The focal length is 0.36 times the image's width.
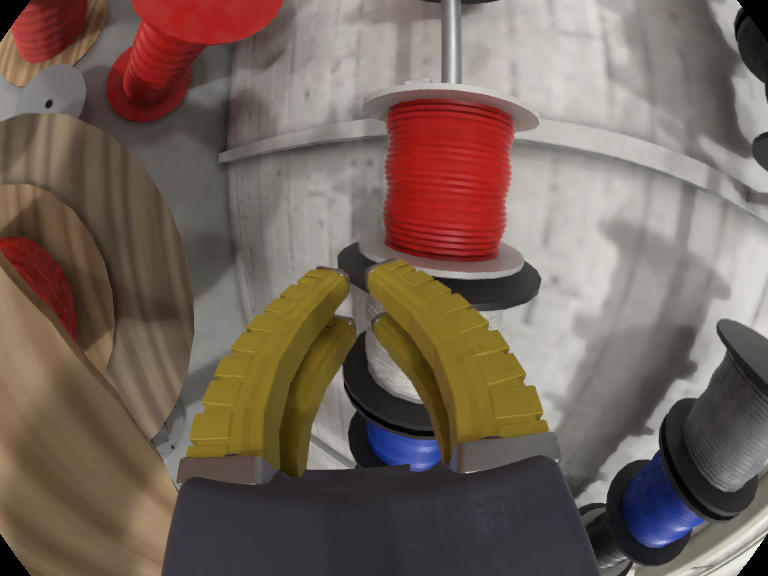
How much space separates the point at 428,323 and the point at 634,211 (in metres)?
0.468

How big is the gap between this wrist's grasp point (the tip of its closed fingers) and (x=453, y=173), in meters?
0.154

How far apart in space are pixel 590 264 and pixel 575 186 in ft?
0.444

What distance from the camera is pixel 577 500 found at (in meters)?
0.494

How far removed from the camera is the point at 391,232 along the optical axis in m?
0.291

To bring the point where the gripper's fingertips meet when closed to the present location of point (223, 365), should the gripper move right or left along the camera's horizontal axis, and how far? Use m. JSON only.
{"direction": "left", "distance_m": 0.042}

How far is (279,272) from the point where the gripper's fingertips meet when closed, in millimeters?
830

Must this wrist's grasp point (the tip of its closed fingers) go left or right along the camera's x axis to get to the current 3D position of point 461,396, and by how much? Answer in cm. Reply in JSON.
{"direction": "right", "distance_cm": 3.3}

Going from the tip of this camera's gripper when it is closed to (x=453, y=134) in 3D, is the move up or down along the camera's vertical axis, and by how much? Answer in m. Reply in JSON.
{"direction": "up", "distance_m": 0.144}

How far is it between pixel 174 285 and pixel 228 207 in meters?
0.690

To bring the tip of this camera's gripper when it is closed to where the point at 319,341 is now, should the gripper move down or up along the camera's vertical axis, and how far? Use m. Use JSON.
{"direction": "down", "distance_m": 0.019}

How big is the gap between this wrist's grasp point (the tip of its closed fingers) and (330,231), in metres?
0.587

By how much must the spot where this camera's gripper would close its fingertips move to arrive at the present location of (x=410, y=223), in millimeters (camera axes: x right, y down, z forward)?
(38, -70, 111)

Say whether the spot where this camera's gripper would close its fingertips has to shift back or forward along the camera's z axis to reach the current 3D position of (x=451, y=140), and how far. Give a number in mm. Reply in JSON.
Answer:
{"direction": "forward", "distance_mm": 69}

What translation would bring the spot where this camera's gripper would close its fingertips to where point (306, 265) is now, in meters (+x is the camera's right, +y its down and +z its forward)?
(-0.220, -0.075, 0.652)

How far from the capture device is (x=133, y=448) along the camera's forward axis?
8.8cm

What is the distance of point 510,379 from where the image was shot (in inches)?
2.67

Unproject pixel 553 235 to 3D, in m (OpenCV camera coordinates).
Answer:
(0.292, -0.090, 0.406)

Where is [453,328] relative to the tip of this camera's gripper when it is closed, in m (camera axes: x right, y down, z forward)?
(0.035, 0.005, -0.057)

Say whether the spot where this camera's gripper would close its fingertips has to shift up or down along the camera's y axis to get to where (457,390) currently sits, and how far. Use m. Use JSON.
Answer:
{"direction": "down", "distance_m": 0.020}
